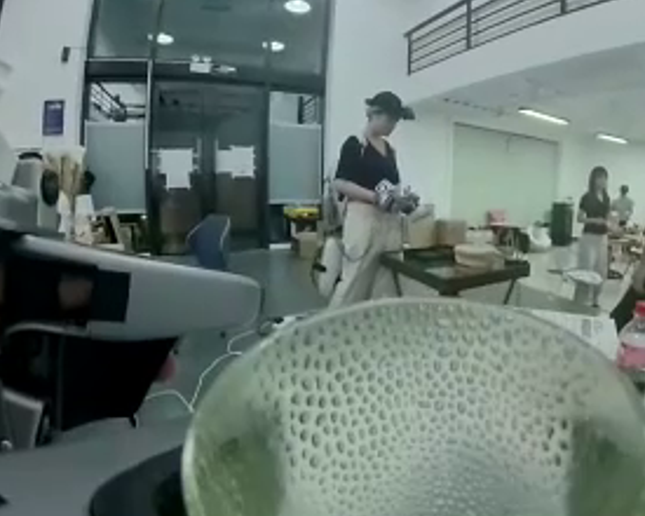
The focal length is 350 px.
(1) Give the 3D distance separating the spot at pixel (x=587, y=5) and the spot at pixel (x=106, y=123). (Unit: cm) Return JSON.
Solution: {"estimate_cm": 609.3}
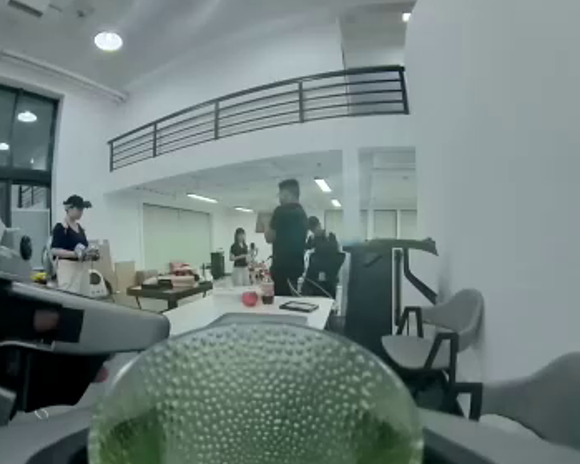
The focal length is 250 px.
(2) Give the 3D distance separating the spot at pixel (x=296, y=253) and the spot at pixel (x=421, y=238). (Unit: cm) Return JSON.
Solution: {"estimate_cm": 154.6}
